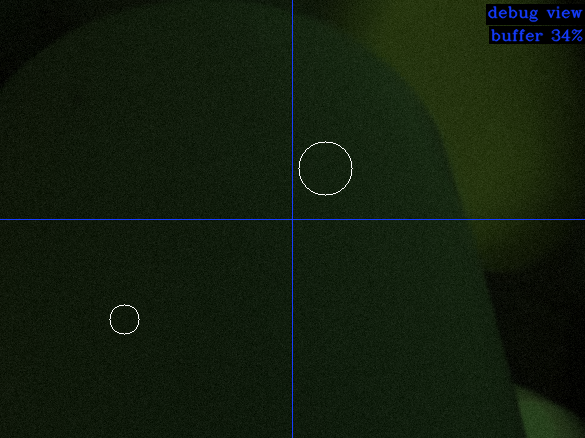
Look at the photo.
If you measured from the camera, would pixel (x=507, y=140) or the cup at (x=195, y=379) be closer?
Between pixel (x=507, y=140) and the cup at (x=195, y=379), the one closer to the camera is the cup at (x=195, y=379).

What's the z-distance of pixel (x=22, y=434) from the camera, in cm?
The distance from the camera to pixel (x=22, y=434) is 6.1 cm.

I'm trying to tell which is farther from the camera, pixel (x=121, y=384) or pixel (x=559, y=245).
Comparing how far pixel (x=121, y=384) and pixel (x=559, y=245) are from the camera, the farther is pixel (x=559, y=245).

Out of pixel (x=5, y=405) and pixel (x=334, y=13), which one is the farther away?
Looking at pixel (x=5, y=405) and pixel (x=334, y=13), the one further back is pixel (x=334, y=13).

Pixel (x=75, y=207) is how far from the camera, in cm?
The camera is separated from pixel (x=75, y=207) by 7.5 cm.

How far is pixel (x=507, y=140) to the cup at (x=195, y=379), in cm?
The estimated distance from the cup at (x=195, y=379) to pixel (x=507, y=140) is 48.1 cm.

